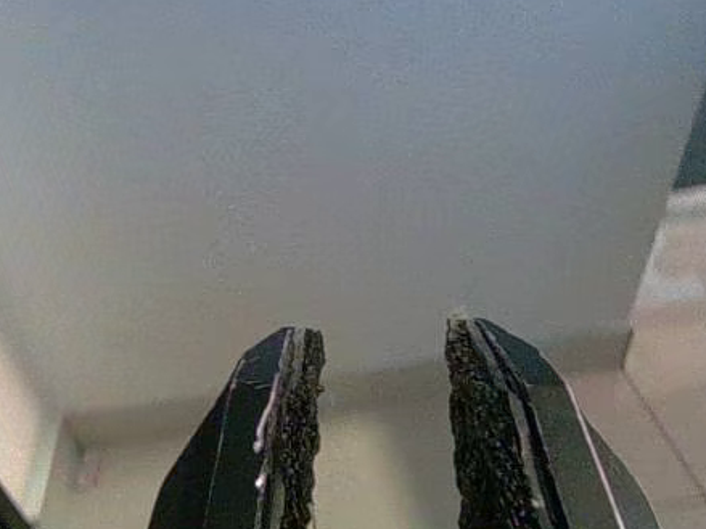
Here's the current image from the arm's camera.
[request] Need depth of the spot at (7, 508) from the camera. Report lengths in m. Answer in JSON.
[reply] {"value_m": 0.767}
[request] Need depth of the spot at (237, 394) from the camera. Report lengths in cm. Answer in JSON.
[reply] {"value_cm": 8.2}
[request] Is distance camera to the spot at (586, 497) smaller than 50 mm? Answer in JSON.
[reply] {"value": false}
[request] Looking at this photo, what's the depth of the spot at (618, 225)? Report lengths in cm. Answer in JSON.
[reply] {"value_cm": 92.5}
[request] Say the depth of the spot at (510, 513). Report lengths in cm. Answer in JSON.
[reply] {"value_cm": 7.4}
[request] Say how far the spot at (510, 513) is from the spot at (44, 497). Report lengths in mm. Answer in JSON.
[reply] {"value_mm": 937}
